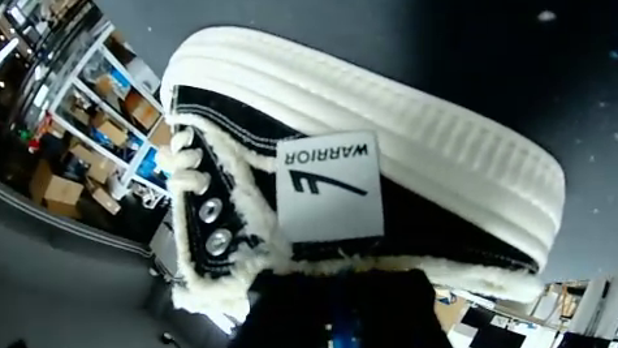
Would it be false to say the small white tag near (329, 201) is to the right of the shoe from the camera's view? -> Yes
If a printed copy of the photo were rotated by 180 degrees once, where would the shoe be, left or right? -> Left
As a shutter curtain closes across the frame starting from the right, which is hidden last, the ribbed white sole or the small white tag near (329, 201)? -> The small white tag
To drag the ribbed white sole toward the middle of the image, which side of it do you hold, right or left? -> Left
